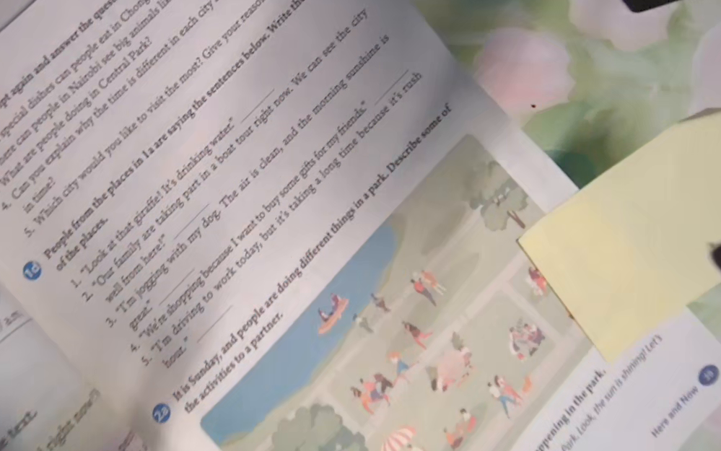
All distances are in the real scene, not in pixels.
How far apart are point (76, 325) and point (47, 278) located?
1.8 centimetres

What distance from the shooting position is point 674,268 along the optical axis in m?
0.224

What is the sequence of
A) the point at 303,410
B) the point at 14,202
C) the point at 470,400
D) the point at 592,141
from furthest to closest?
the point at 592,141 > the point at 470,400 > the point at 303,410 > the point at 14,202

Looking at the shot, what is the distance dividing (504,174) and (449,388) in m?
0.076

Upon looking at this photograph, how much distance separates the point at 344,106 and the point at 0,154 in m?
0.122

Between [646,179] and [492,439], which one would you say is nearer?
[492,439]

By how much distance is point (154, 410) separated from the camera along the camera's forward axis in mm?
152

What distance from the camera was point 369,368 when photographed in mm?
179

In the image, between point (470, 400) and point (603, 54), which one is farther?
point (603, 54)

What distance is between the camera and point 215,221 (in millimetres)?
161

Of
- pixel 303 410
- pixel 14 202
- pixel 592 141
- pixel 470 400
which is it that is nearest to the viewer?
pixel 14 202

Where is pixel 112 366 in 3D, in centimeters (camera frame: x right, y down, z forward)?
(-8.2, 4.4, 14.9)

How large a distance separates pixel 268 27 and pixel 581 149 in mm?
127

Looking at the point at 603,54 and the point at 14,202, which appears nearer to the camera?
the point at 14,202

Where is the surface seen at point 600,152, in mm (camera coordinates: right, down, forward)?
(87, -27, 216)

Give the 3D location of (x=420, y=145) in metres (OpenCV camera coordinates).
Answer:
(0.020, -0.028, 0.189)

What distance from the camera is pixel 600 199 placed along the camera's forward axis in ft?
0.703

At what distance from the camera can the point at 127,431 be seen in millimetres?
147

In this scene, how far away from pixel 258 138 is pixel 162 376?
0.082 m

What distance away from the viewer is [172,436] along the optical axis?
153mm

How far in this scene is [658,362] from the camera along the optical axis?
0.220m

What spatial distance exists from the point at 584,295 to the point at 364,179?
0.301ft

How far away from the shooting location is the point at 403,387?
7.21 inches
